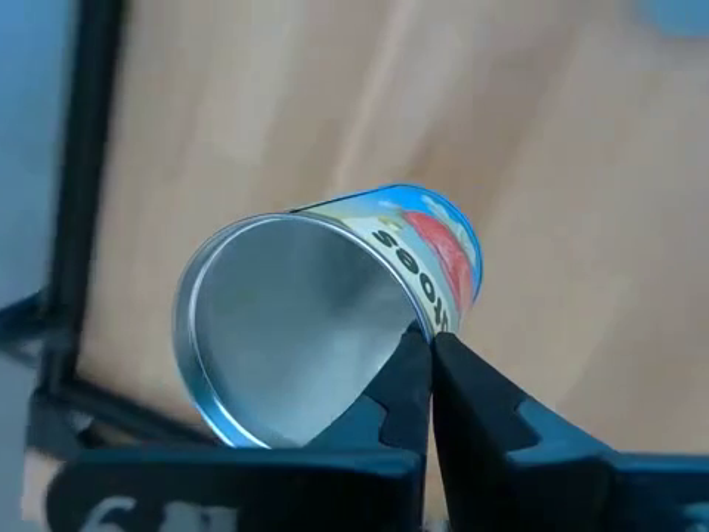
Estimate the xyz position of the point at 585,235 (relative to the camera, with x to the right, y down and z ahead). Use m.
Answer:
(0.132, -0.017, 0.266)

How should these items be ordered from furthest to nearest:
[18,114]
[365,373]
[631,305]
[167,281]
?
[18,114], [167,281], [631,305], [365,373]

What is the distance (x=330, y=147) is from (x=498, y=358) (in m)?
0.17

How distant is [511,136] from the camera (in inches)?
10.16

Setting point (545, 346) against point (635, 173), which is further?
point (545, 346)

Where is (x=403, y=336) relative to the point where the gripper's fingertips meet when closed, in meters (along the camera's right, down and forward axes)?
(-0.006, -0.005, -0.006)

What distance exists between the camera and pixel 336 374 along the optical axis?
13.9cm

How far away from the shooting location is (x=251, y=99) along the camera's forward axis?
28.6 cm

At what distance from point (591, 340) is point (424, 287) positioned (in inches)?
8.71

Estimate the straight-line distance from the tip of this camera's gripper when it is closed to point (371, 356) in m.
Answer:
0.03

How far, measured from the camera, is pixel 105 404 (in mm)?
385

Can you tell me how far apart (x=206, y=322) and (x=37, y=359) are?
31.7 cm

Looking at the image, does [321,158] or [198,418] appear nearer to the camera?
[321,158]

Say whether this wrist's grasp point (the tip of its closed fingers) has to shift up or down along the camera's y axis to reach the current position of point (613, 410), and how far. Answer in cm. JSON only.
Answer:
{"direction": "down", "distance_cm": 7.3}

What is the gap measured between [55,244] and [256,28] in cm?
20.5

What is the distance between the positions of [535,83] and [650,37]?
57 mm

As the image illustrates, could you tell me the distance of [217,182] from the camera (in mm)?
309

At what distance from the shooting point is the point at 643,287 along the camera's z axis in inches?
10.51

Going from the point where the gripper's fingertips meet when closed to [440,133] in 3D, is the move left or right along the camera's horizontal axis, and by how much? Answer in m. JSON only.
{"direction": "right", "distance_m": 0.032}

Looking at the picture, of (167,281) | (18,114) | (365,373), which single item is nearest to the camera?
(365,373)

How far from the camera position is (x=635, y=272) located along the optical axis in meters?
0.27

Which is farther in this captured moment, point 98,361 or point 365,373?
point 98,361

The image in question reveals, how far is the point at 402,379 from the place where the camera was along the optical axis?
3.11 inches

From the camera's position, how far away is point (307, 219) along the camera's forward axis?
0.11 meters

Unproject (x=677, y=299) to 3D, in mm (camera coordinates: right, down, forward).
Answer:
(187, 19, 264)

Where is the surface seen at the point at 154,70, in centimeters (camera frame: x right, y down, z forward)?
(-12.0, -11.8, 29.4)

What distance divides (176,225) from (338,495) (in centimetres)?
31.7
